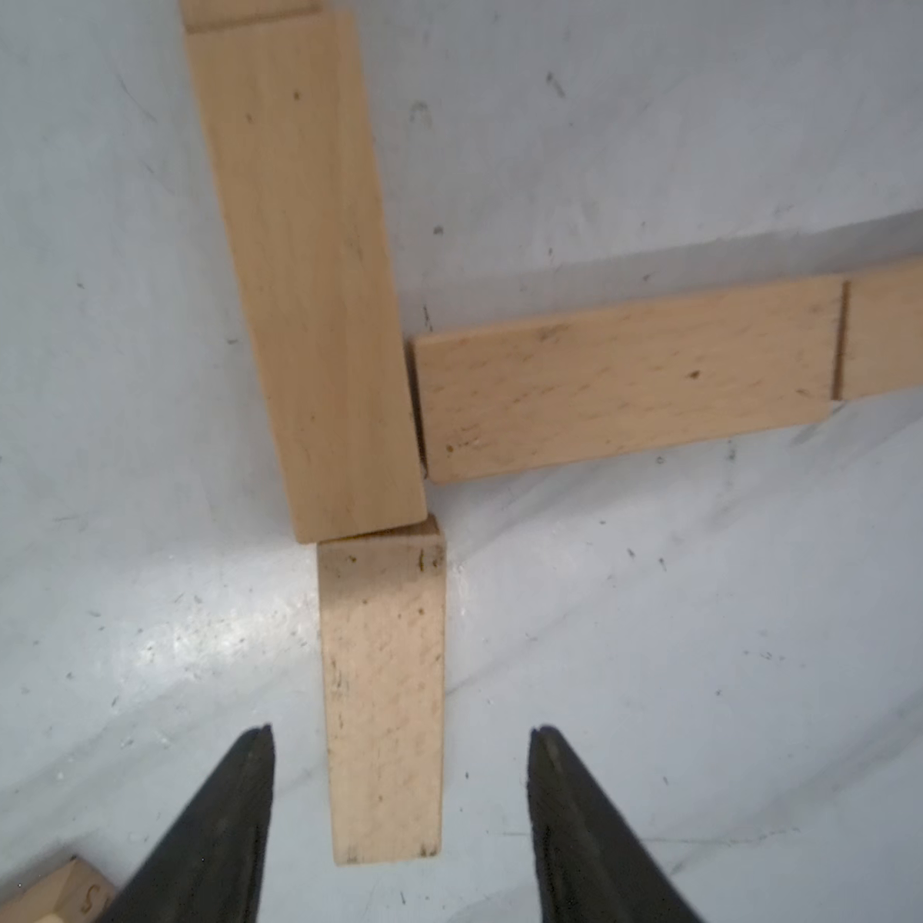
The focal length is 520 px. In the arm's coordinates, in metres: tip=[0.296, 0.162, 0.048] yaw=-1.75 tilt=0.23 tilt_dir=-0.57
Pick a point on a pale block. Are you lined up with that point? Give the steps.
Pale block: at (381, 687)
Spot straight below the gripper: (394, 668)
Gap right in the picture ≈ -0.003 m
Gap up in the picture ≈ -0.005 m
Picture right, in the arm's axes = (cos(yaw), sin(yaw)) = (cos(-1.75), sin(-1.75)) = (-0.178, -0.984)
Picture up, in the arm's axes = (-sin(yaw), cos(yaw)) = (0.984, -0.178)
Move = gap right × picture right + gap up × picture up = -0.003 × (-0.178, -0.984) + (-0.005) × (0.984, -0.178) = (-0.004, 0.004) m
Target = tip + move = (0.296, 0.162) + (-0.004, 0.004) = (0.292, 0.166) m
Distance to move = √((-0.004)² + 0.004²) = 0.006 m
Lined up (within 0.02 m)? 0.006 < 0.02, so yes
